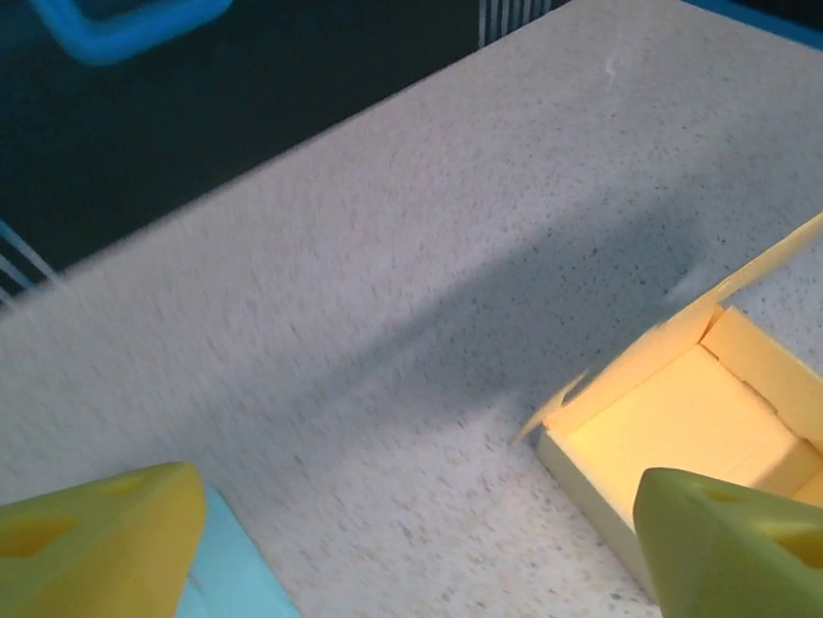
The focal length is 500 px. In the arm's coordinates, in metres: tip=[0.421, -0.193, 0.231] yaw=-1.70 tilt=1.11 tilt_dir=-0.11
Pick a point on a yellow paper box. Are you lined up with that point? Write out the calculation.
Yellow paper box: at (707, 398)
Going straight down, the gripper lands at: (437, 611)
Offset right in the image ≈ 0.180 m
Offset up in the image ≈ 0.121 m
Image right, in the arm's axes = (cos(yaw), sin(yaw)) = (cos(-1.70), sin(-1.70)) = (-0.129, -0.992)
Image up, in the arm's axes = (-sin(yaw), cos(yaw)) = (0.992, -0.129)
Move = offset right * image right + offset up * image up = 0.180 * (-0.129, -0.992) + 0.121 * (0.992, -0.129) = (0.097, -0.194) m
New position = tip + move = (0.421, -0.193) + (0.097, -0.194) = (0.518, -0.387) m
Distance to move = sqrt(0.097^2 + (-0.194)^2) = 0.217 m
Lined up (within 0.02 m)? 0.217 >= 0.02, so no
